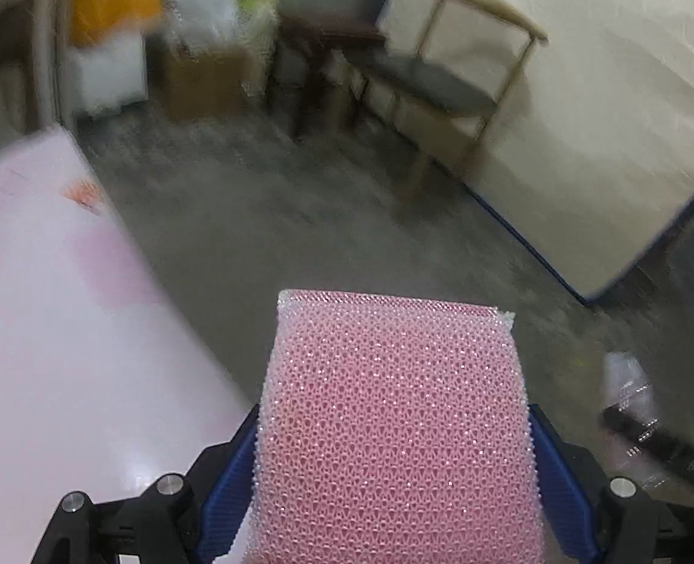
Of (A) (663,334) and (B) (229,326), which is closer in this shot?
(B) (229,326)

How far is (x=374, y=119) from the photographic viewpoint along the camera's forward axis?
5.064 ft

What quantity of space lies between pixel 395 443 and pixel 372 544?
1.06 inches

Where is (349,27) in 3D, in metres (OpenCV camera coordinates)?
(-0.020, -0.853, 1.029)

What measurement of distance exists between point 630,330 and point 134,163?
1.864m

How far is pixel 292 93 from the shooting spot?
60.20 inches

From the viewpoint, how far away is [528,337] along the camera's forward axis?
943 millimetres

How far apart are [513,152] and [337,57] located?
670mm

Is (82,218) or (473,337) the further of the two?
(82,218)

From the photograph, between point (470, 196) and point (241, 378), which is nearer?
point (241, 378)

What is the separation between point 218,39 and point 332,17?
41.4 cm

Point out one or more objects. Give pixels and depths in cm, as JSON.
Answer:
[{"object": "pink scrub sponge", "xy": [397, 442], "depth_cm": 8.6}]

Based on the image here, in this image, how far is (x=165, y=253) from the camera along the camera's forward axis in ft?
2.715

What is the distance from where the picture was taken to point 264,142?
1225mm

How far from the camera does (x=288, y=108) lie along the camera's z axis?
1.433 meters

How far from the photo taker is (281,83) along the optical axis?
1397 mm

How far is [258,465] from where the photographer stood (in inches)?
3.29

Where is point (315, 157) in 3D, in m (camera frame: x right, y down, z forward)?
(-0.116, -0.428, 1.229)
